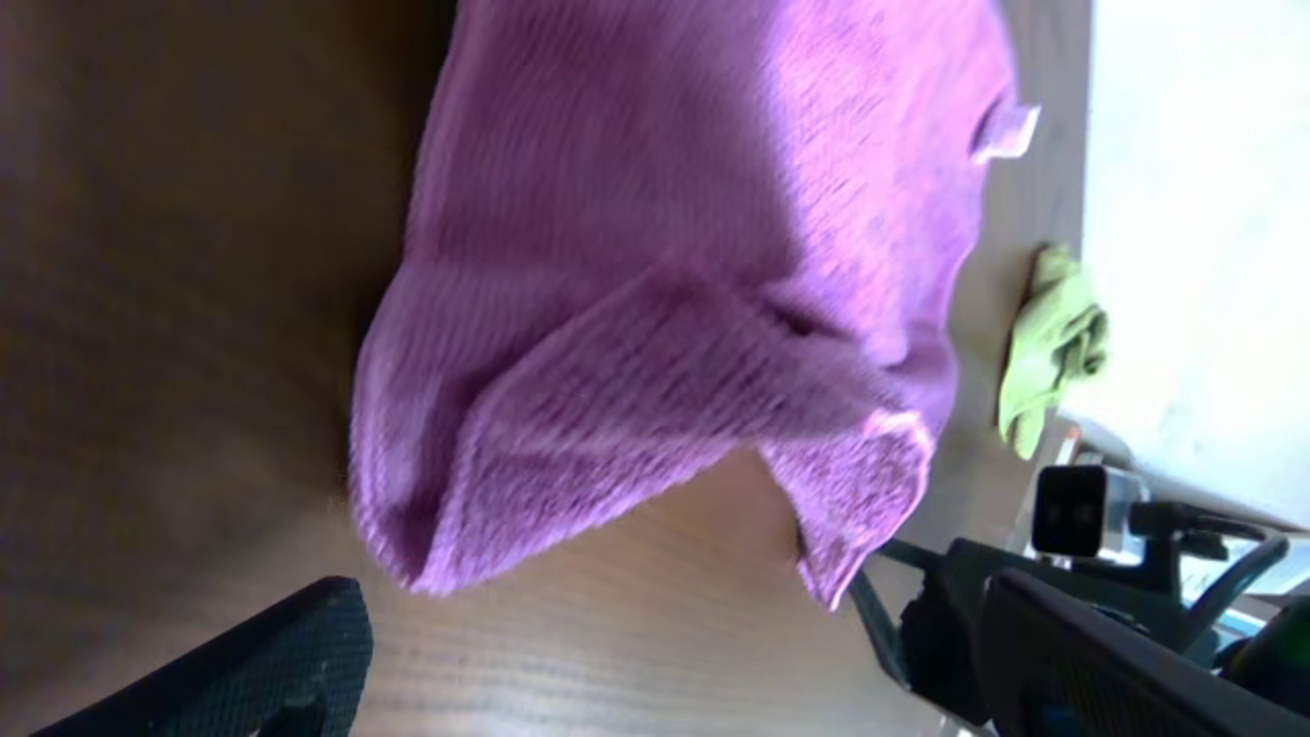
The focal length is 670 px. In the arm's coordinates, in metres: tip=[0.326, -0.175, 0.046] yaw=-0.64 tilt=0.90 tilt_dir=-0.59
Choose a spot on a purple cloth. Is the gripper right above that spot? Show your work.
Purple cloth: at (553, 392)
Going straight down, the gripper lands at: (510, 520)
Gap right in the picture ≈ 0.006 m
Gap up in the picture ≈ 0.023 m
Picture right, in the arm's axes = (cos(yaw), sin(yaw)) = (cos(-0.64), sin(-0.64)) = (0.802, -0.597)
Picture up, in the arm's axes = (-sin(yaw), cos(yaw)) = (0.597, 0.802)
Move = gap right × picture right + gap up × picture up = 0.006 × (0.802, -0.597) + 0.023 × (0.597, 0.802) = (0.019, 0.015) m
Target = tip + move = (0.326, -0.175) + (0.019, 0.015) = (0.345, -0.160) m
Length of the move = √(0.019² + 0.015²) = 0.024 m
Lined up (within 0.02 m)? 0.024 ≥ 0.02, so no
